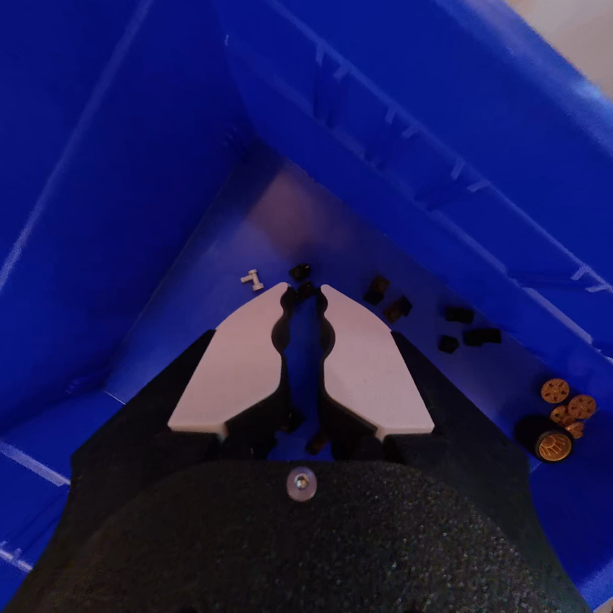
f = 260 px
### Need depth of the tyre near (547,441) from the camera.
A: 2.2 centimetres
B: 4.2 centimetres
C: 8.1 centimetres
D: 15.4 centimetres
D

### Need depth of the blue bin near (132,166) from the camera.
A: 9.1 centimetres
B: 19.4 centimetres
A

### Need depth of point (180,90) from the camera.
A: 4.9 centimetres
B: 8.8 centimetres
B

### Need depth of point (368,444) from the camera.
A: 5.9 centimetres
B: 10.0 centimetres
A

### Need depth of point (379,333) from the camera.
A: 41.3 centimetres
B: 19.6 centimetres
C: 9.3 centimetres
C

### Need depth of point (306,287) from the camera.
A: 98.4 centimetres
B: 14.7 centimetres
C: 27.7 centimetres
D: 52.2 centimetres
B

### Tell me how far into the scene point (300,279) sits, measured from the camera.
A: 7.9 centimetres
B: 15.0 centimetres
B

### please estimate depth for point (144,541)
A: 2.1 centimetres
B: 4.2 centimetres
B

